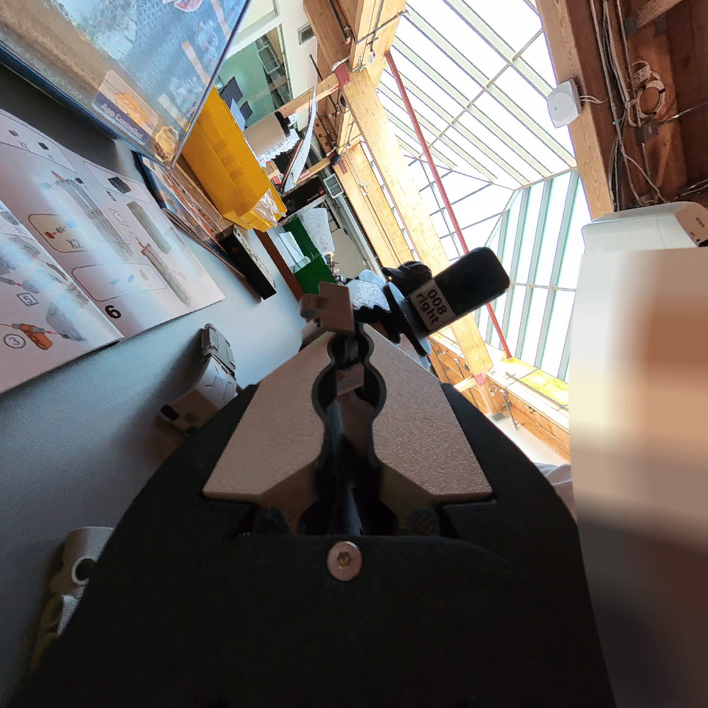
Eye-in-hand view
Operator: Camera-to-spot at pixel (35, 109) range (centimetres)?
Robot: 19.3
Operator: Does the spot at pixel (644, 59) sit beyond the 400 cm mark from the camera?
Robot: no
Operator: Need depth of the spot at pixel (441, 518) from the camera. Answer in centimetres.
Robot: 6.1
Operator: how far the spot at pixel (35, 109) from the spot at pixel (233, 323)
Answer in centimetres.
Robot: 19.2
